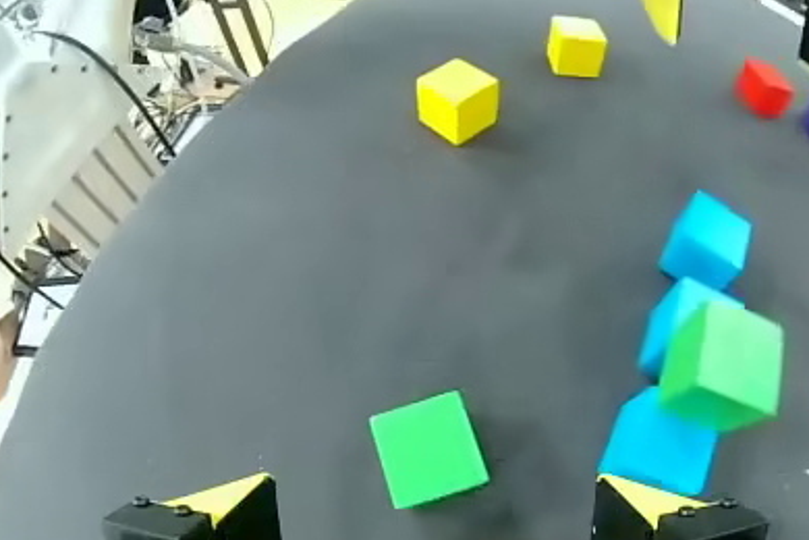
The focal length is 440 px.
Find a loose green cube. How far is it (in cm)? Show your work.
Pixel: (430, 449)
Edges: (379, 466), (474, 436)
Apparent size = √((474 − 379)² + (466 − 436)²) = 100 px
Real size ≈ 3.0 cm
Distance = focal length × real size ÷ apparent size = 440 × 3.0 ÷ 100 = 13.2 cm
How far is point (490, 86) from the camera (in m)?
0.195
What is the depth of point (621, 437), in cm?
14.5
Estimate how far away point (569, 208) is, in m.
0.198
